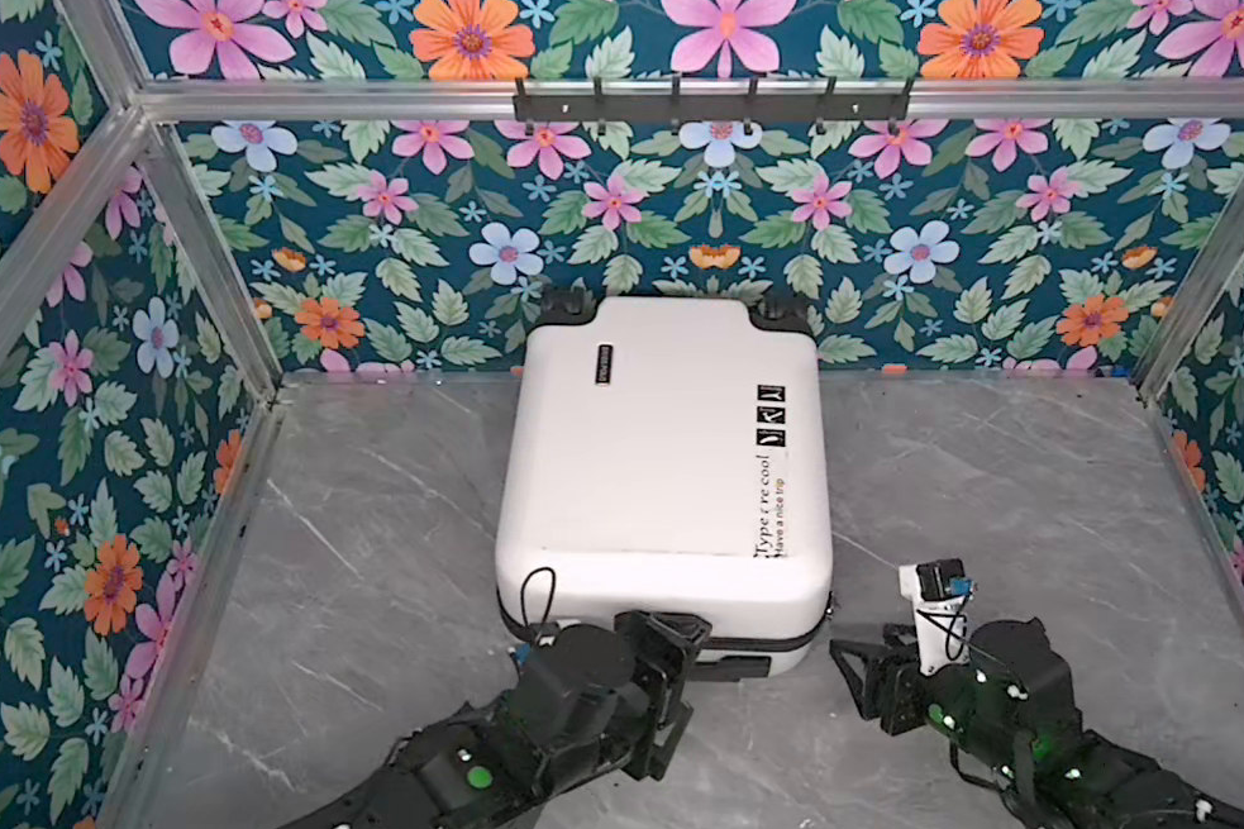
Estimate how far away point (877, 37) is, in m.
0.914
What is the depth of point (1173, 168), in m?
1.027
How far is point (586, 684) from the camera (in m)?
0.585
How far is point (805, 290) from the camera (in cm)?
115.8
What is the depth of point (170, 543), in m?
1.062
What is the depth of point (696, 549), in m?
0.806
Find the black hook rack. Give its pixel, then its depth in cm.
(596, 106), 93.3 cm
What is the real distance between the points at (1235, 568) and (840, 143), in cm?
67.7
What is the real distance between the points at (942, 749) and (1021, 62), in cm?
69.1
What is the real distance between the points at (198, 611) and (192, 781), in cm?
22.1
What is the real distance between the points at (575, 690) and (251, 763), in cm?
49.1
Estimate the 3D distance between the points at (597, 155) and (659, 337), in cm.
22.5
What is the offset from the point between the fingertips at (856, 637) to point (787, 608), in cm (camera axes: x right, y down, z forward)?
-6.9, -3.3, -4.0
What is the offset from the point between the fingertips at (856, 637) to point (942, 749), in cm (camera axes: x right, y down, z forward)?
9.4, 11.9, 4.5
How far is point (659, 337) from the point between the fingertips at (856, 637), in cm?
35.6
